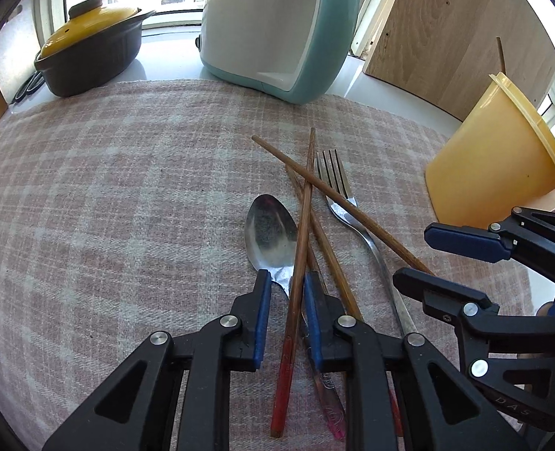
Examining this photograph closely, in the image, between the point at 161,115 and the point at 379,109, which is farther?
the point at 379,109

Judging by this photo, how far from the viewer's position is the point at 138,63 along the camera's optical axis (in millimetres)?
209

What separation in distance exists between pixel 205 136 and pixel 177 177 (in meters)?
0.04

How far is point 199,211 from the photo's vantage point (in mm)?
139

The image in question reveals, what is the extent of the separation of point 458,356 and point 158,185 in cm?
27.4

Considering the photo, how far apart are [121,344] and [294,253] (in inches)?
4.64

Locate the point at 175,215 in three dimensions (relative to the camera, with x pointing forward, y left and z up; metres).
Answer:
(0.135, 0.065, 0.006)

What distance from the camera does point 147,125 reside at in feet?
0.53

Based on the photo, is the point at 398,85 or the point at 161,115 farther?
the point at 398,85

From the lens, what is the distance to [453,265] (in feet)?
0.54

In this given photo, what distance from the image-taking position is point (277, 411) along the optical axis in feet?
0.31

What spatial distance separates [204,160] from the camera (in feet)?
0.52

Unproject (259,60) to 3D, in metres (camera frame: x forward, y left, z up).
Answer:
(0.169, 0.018, 0.150)

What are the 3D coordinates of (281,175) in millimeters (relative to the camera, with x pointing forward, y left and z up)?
(164, -3, 37)

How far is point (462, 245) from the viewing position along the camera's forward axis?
10.2cm

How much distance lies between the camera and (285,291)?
5.01 inches

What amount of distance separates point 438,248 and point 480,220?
0.251ft

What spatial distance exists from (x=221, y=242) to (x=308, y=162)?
0.09 metres

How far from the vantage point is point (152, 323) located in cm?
10.5

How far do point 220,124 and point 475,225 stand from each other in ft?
0.79

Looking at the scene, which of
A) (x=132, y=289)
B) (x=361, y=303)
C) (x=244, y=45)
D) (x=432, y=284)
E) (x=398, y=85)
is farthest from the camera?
(x=398, y=85)

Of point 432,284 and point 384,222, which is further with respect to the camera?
point 384,222

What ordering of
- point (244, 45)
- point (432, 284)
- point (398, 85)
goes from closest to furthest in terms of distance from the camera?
point (432, 284) → point (244, 45) → point (398, 85)
